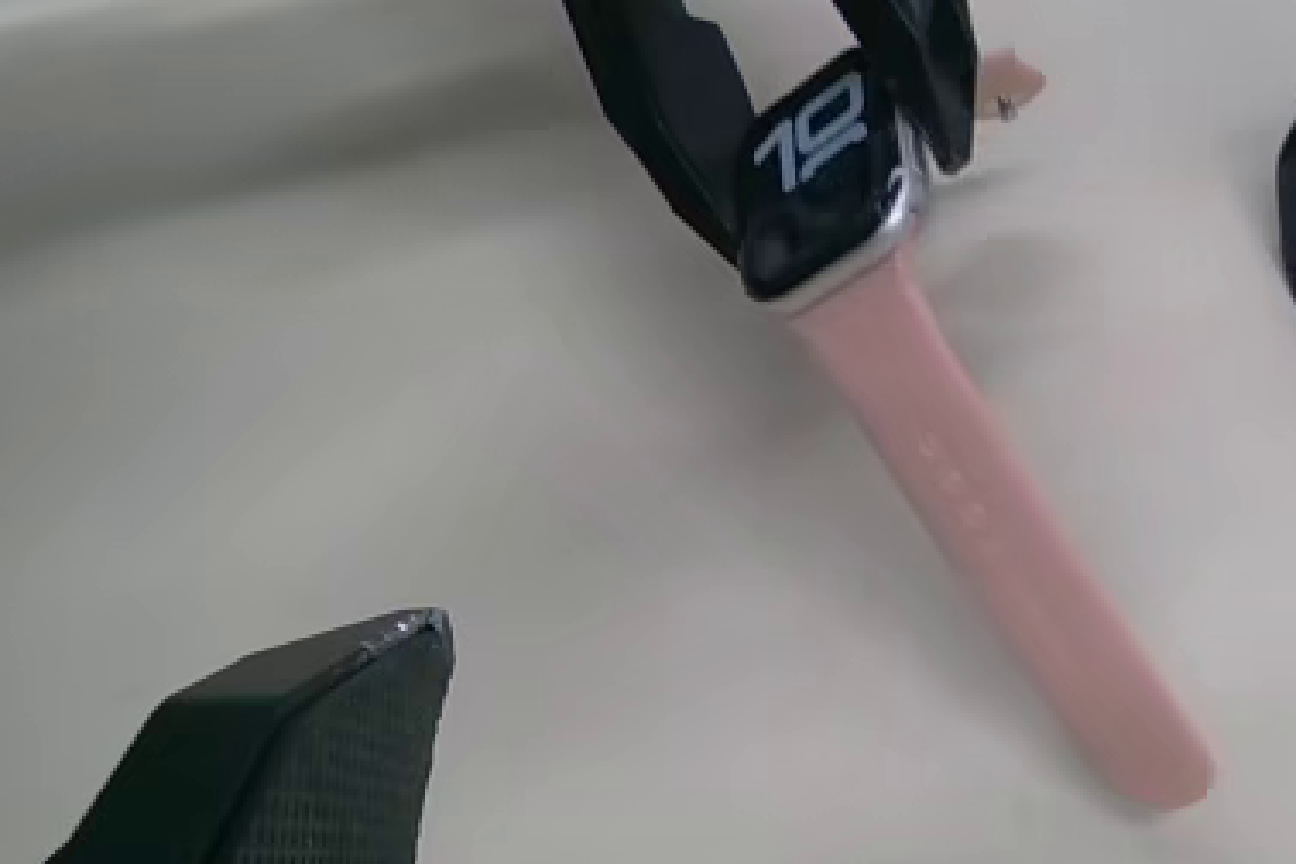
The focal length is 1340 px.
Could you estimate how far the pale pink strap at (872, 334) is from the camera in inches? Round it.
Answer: roughly 8 inches
